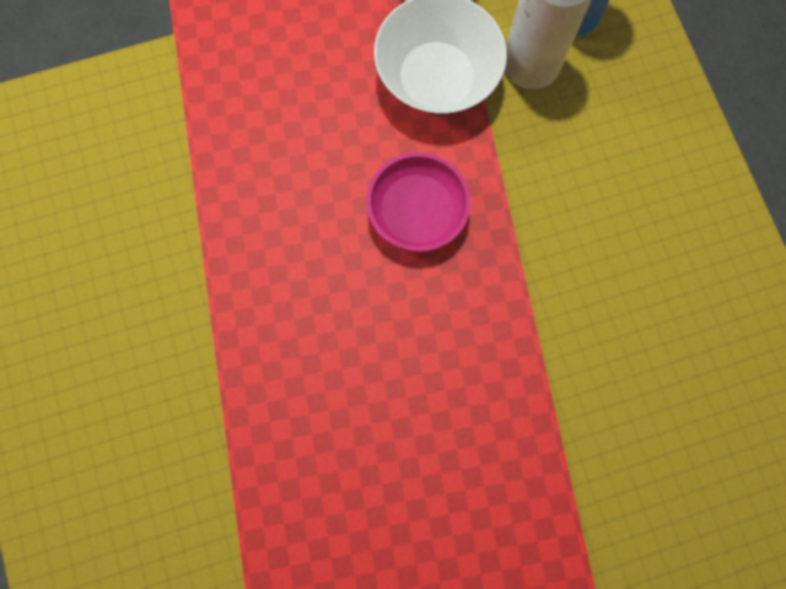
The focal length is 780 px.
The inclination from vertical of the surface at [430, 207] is 90 deg.
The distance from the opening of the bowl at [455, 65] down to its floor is 39 millimeters.
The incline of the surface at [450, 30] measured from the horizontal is 60 deg.
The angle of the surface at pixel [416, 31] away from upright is 30 deg.
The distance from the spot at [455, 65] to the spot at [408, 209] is 144 millimeters.
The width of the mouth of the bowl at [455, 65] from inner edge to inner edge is 110 millimeters.
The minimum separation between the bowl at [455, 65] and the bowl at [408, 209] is 35 millimeters.
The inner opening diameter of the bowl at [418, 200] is 80 millimeters.
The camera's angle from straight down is 13 deg.
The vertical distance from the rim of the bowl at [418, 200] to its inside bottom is 19 millimeters.
